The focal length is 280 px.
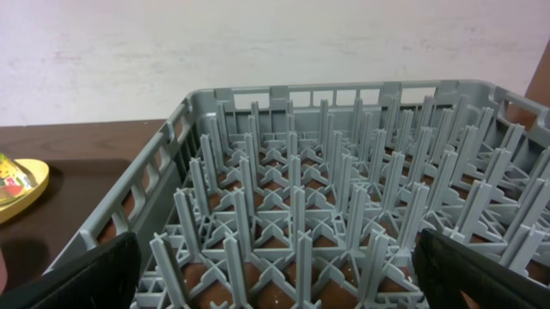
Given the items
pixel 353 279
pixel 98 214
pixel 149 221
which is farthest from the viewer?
pixel 149 221

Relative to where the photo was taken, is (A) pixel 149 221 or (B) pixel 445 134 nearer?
(A) pixel 149 221

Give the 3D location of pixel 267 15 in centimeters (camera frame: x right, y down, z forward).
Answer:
(-0.9, -25.6, 51.5)

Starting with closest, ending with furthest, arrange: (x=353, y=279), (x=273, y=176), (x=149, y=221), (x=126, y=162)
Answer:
(x=353, y=279)
(x=149, y=221)
(x=273, y=176)
(x=126, y=162)

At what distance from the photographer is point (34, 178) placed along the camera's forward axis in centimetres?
41.1

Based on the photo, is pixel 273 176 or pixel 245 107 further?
pixel 245 107

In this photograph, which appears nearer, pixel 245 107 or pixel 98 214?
pixel 98 214

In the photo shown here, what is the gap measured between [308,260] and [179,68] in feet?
1.590

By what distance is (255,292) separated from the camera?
0.253 meters

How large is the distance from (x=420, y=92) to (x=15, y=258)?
2.121 feet

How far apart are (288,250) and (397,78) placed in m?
0.469

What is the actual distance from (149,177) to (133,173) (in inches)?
2.13

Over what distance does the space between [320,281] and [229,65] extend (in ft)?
1.460

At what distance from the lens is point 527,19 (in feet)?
1.763

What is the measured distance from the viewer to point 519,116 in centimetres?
40.1

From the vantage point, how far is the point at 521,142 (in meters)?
0.384

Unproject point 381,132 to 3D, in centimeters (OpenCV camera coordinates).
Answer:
(13.1, -2.5, 33.4)

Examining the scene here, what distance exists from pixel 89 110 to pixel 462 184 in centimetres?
70.2

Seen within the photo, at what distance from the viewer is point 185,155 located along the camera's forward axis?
40.7cm

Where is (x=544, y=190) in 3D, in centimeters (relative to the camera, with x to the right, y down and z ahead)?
(23.6, 3.2, 24.0)

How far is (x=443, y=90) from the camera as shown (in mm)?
471

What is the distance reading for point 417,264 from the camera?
9.4 cm

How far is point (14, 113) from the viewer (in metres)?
0.606
